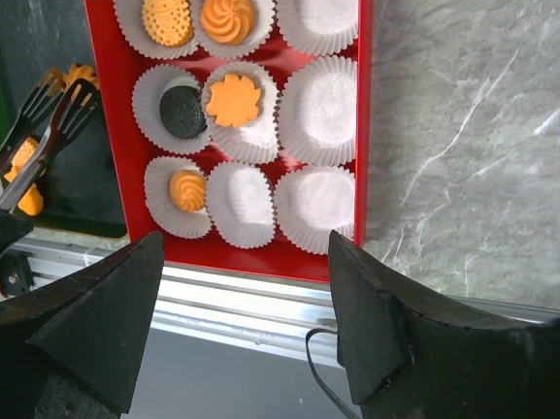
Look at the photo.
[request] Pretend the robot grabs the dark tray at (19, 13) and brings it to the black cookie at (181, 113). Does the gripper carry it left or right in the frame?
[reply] Right
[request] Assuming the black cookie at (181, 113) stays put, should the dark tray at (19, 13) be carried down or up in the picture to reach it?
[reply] Down
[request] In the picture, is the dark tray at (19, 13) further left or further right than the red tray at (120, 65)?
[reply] Left
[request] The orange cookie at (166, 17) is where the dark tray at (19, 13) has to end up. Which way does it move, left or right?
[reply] Right
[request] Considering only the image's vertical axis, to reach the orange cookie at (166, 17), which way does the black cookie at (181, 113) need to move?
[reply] Up
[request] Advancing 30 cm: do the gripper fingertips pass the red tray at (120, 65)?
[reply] Yes
